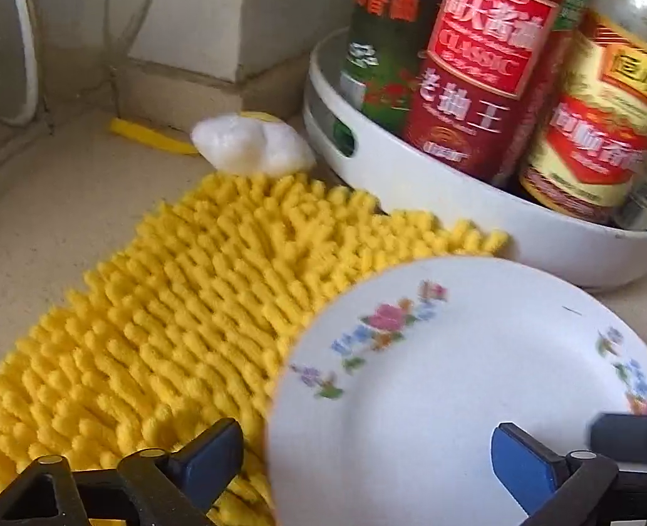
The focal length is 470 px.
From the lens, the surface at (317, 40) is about 13.7 inches away.
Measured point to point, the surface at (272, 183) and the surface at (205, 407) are 5.1 inches apart.
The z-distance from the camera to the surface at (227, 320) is 7.4 inches.
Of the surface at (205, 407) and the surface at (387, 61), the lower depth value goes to the surface at (205, 407).
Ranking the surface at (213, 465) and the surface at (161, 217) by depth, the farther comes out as the surface at (161, 217).
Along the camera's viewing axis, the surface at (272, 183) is 9.8 inches out.
